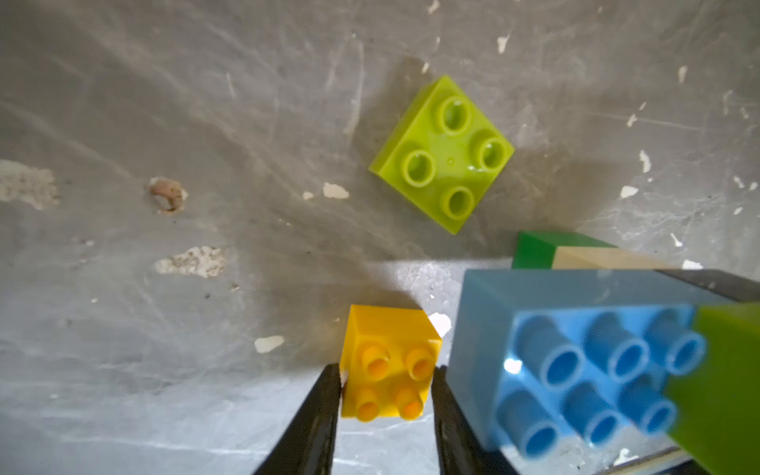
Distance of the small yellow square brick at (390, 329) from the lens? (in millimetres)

91

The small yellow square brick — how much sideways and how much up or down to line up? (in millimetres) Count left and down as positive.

(-3, -19)

